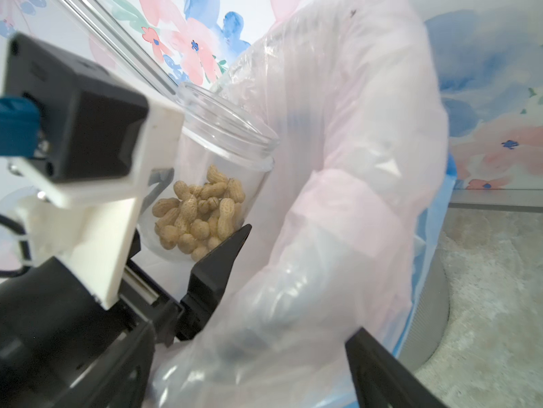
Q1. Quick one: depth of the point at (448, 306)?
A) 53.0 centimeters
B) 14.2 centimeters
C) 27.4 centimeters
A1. C)

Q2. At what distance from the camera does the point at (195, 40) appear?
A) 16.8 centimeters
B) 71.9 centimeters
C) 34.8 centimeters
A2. C)

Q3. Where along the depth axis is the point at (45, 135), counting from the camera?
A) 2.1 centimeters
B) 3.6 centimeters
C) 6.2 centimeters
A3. C)

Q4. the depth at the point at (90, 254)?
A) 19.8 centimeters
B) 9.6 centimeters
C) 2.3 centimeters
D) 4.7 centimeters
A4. B)

